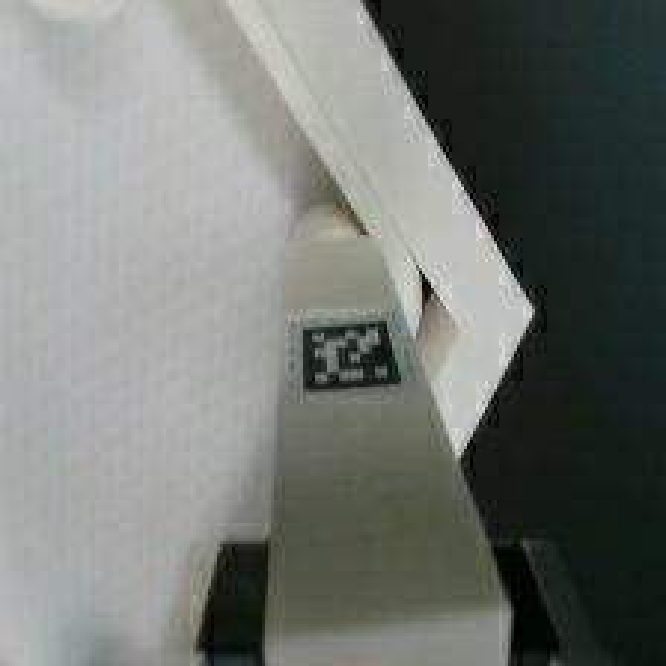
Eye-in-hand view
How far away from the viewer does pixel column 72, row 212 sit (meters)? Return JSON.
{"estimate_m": 0.168}
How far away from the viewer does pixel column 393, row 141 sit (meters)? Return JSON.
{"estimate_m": 0.153}
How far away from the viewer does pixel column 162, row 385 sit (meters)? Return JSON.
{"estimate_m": 0.185}
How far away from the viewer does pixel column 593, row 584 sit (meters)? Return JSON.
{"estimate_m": 0.239}
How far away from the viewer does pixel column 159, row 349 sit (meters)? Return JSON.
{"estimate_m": 0.182}
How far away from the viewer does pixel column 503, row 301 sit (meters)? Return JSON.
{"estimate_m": 0.170}
